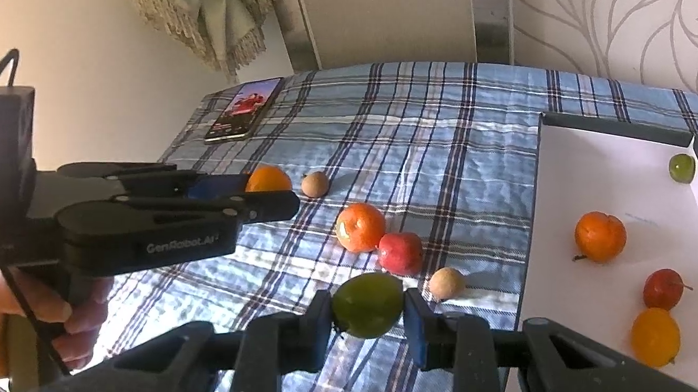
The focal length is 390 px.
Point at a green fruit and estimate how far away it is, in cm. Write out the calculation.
Position in the image: (365, 303)
Edges: (367, 273), (367, 338)
Size in the image = 338 - 273 = 65 px
True size ≈ 2.3 cm
Depth = focal length · true size / size in the image = 390 · 2.3 / 65 = 13.8 cm
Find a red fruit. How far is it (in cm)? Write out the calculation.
Position in the image: (400, 251)
Edges: (379, 253), (422, 253)
Size in the image = 422 - 379 = 43 px
True size ≈ 3.1 cm
Depth = focal length · true size / size in the image = 390 · 3.1 / 43 = 28.1 cm
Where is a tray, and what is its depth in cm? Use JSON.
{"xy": [593, 163], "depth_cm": 32.7}
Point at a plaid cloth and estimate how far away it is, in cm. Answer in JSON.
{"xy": [430, 142], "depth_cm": 40.7}
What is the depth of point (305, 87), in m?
0.545
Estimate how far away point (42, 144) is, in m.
0.409
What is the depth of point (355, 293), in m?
0.134
